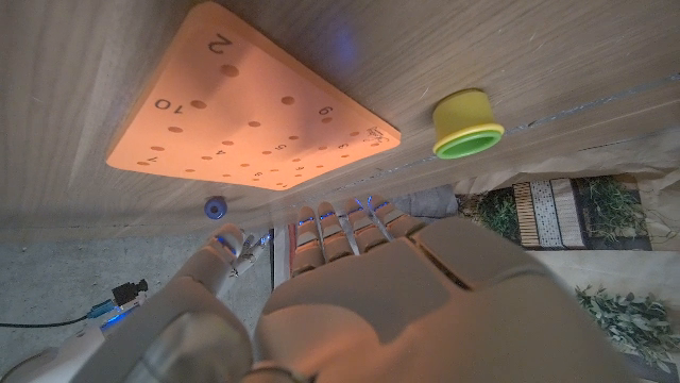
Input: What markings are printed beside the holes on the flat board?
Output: Black numbers.
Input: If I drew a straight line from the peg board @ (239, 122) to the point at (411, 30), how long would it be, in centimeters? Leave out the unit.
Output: 12.7
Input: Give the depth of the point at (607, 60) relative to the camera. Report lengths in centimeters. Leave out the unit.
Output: 18.0
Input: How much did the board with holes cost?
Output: Can't tell from the photo.
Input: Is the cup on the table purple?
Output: No, it's yellow and green.
